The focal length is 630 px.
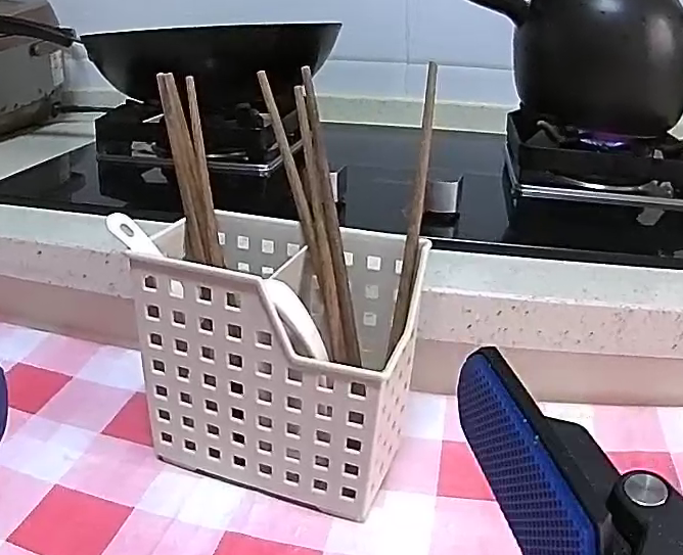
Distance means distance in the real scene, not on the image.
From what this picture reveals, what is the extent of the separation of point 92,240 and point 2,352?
0.428 feet

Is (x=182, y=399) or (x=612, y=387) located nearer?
(x=182, y=399)

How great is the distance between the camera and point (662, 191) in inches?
23.03

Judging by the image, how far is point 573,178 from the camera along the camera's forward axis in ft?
1.960

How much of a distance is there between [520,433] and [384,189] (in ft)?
1.702

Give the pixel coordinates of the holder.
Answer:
(271, 387)

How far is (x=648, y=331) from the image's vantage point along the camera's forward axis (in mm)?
402

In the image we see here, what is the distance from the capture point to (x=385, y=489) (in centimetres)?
37.6

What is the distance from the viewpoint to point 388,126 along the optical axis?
2.936 ft

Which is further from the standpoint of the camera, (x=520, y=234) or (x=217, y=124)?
(x=217, y=124)

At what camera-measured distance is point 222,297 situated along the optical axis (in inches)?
12.36

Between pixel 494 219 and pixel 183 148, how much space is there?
0.945ft

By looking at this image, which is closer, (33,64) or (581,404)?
(581,404)

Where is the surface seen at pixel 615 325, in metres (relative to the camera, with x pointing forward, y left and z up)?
(0.405, -0.188, -0.037)

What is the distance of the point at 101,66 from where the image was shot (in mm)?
645

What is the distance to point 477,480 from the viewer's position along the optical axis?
38.2 cm

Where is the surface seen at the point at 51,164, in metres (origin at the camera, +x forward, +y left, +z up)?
(0.660, 0.330, 0.126)

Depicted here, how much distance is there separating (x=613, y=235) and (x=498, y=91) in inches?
19.06
